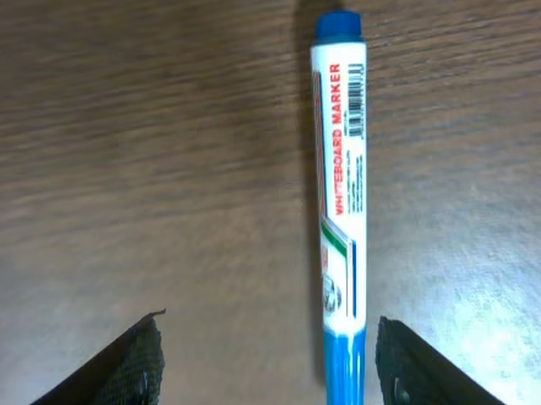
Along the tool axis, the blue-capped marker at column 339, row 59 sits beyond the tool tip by 0.04 metres.
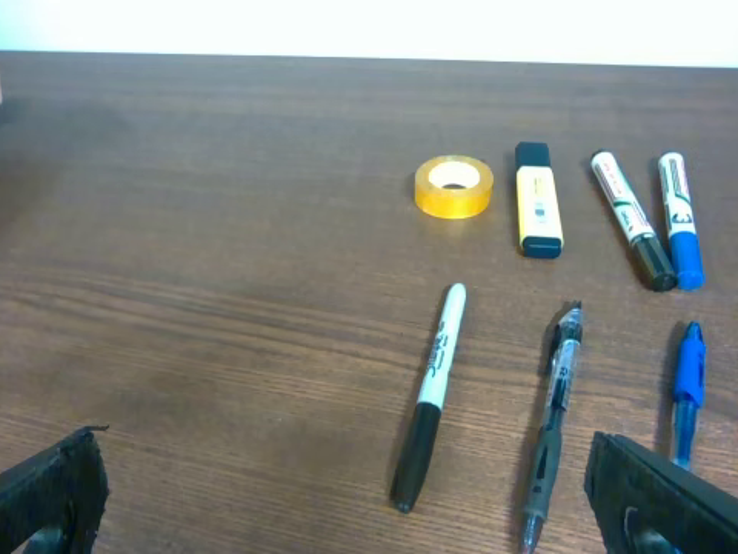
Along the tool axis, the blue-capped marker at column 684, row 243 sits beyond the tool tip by 0.21 metres.
